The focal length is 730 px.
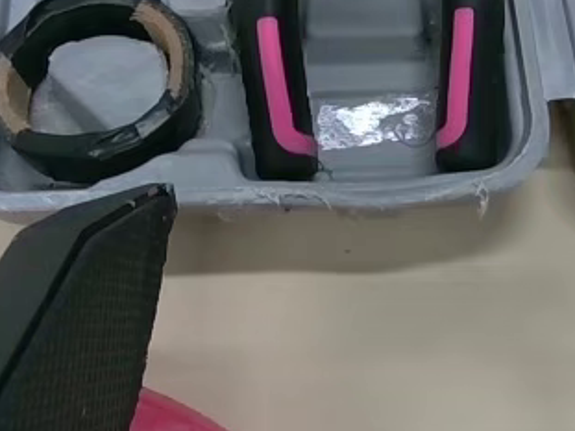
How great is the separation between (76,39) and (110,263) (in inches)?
3.76

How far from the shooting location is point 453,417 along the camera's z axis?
0.140 meters

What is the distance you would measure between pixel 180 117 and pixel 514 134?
6.7 centimetres

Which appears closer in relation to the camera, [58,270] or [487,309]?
[58,270]

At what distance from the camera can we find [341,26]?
16.3 centimetres

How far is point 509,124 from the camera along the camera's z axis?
5.57 inches

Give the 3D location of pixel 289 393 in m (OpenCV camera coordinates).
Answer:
(0.001, 0.034, 0.146)

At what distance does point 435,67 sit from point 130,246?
93 millimetres

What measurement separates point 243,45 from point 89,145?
36mm

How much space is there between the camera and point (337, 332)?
5.81 inches

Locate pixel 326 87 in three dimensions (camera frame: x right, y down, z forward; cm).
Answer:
(0.9, -2.8, 15.9)

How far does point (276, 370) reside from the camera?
147 millimetres

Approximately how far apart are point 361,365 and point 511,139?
0.053 meters

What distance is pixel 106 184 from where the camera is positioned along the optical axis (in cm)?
14.5

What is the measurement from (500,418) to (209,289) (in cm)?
6.3

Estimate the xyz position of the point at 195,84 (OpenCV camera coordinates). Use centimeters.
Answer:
(-1.9, -2.8, 15.3)

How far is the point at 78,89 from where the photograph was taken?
0.520ft

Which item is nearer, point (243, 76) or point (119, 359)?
point (119, 359)

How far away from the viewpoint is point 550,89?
0.459 feet

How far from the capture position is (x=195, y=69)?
0.507ft
